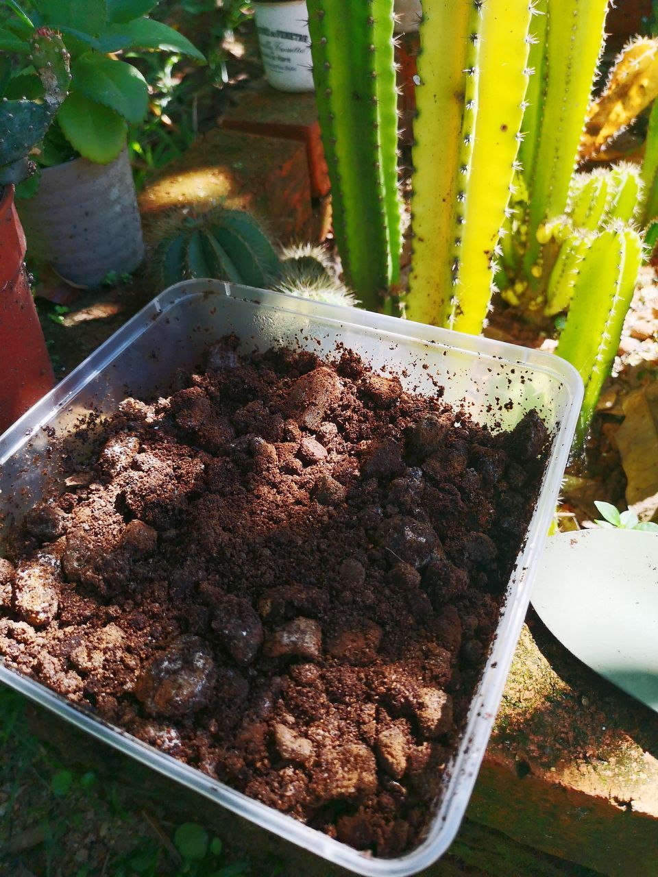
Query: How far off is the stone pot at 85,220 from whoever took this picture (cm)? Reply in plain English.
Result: Judging by eye, the stone pot at 85,220 is 82.9cm from the camera.
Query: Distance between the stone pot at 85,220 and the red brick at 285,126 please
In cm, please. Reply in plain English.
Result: Straight-line distance, the stone pot at 85,220 to the red brick at 285,126: 25.7cm.
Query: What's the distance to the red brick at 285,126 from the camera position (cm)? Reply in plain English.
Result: The red brick at 285,126 has a depth from the camera of 101.5cm.
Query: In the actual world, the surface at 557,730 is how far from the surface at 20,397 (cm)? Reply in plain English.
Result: The estimated distance from the surface at 20,397 to the surface at 557,730 is 35.7cm.
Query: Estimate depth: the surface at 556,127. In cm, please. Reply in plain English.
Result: The distance between the lens and the surface at 556,127 is 86.0cm.
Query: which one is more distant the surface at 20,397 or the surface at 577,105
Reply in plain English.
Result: Looking at the surface at 20,397 and the surface at 577,105, the one further back is the surface at 577,105.
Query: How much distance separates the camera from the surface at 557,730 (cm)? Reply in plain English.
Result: From the viewpoint of this photo, the surface at 557,730 is 62.1cm away.
